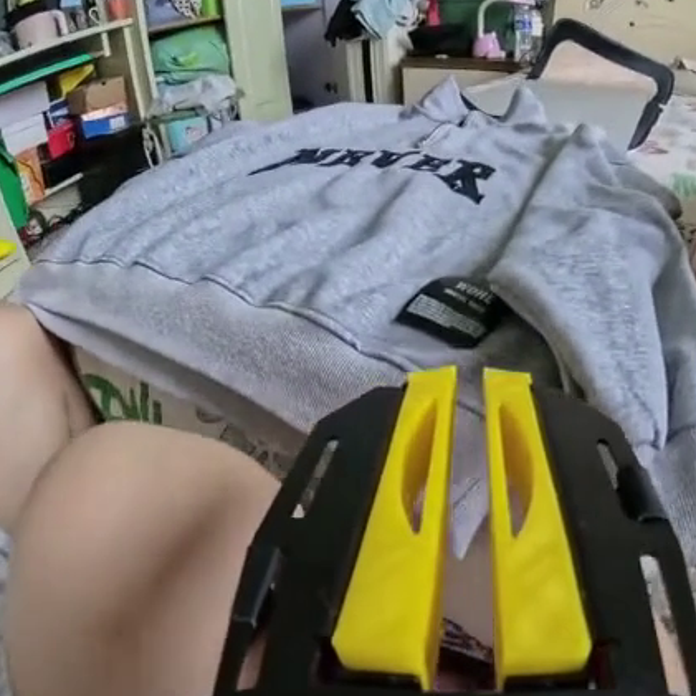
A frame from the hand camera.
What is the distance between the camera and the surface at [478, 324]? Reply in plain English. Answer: The distance between the lens and the surface at [478, 324] is 27.6 cm.
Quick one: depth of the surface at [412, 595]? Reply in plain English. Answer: The surface at [412, 595] appears at a camera distance of 6.4 cm.
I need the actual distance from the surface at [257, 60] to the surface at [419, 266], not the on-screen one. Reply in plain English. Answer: As the crow flies, the surface at [257, 60] to the surface at [419, 266] is 257.3 cm.
